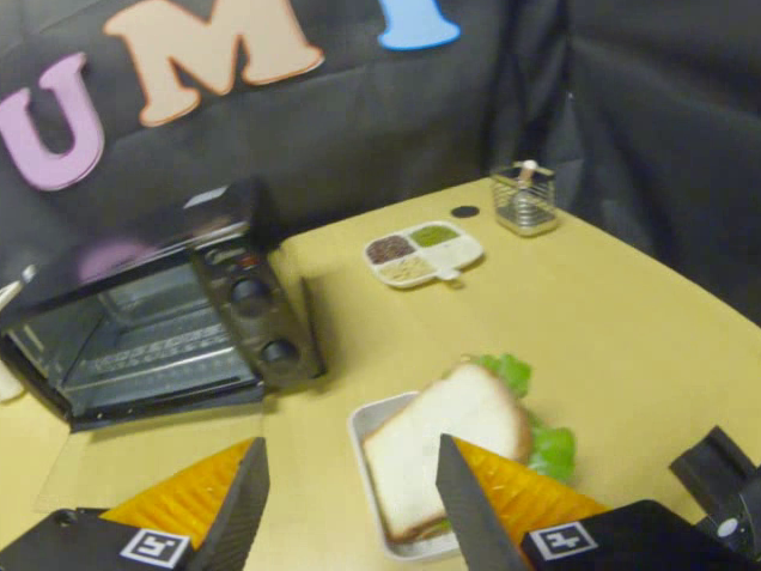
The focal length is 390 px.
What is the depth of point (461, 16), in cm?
56.0
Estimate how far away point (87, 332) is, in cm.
43.9
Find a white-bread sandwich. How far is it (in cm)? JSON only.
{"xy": [466, 407], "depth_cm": 20.2}
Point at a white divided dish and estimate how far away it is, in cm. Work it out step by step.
Location: (455, 254)
Endpoints: (368, 265), (477, 241)
Size in pixels = √((477 - 368)² + (265 - 241)²) = 112 px
Actual size ≈ 15.7 cm
Distance = focal length · actual size / size in pixels = 390 · 15.7 / 112 = 54.7 cm
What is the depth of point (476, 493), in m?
0.094
